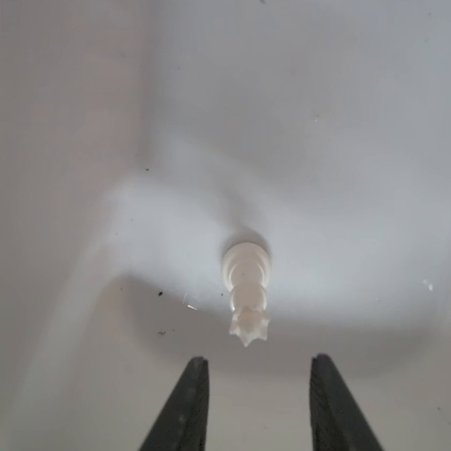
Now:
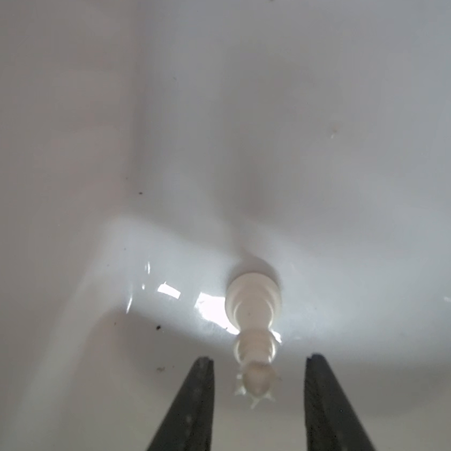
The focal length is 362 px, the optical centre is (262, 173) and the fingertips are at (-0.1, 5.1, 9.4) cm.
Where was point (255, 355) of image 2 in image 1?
[248, 303]
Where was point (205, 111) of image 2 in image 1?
[204, 95]
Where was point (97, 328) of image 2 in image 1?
[104, 292]
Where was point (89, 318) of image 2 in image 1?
[98, 283]
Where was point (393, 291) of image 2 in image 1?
[370, 260]
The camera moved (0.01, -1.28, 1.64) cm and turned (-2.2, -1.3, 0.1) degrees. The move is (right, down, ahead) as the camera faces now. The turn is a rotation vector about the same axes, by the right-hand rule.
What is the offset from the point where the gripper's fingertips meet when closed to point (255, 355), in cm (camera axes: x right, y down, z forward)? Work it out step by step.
Match in image 1: (248, 303)
Lens distortion: small
Corrected for the turn = (248, 303) rotated by (2.2, 1.3, -0.1) degrees = (257, 287)
Disparity in y = 287 − 355 = -68 px
Pixels from centre = 287 − 173 = 114 px
Depth = (focal length × move down − pixels from centre × move ahead) / disparity = (362 × (-1.28) − 114 × 1.64) / (-68) = (-463.36 − 186.96) / (-68) = -650.32 / (-68) = 9.6 cm
Right of the camera ≈ -0.2 cm
Down from the camera ≈ 4.5 cm
Offset = (right, down, depth) − fingertips = (-0.2, 4.5, 9.6) − (-0.1, 5.1, 9.4) = (-0.1, -0.6, 0.2) cm
Between the fingers? yes
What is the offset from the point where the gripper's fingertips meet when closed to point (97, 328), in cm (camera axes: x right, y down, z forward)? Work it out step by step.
Match in image 1: (104, 292)
Lens distortion: small
Corrected for the turn = (104, 292) rotated by (2.2, 1.3, -0.1) degrees = (116, 276)
Disparity in y = 276 − 328 = -52 px
Pixels from centre = 276 − 173 = 103 px
Depth = (focal length × move down − pixels from centre × move ahead) / disparity = (362 × (-1.28) − 103 × 1.64) / (-52) = (-463.36 − 168.92) / (-52) = -632.28 / (-52) = 12.2 cm
Right of the camera ≈ -5.6 cm
Down from the camera ≈ 4.9 cm
Offset = (right, down, depth) − fingertips = (-5.6, 4.9, 12.2) − (-0.1, 5.1, 9.4) = (-5.5, -0.2, 2.8) cm
Between the fingers? no
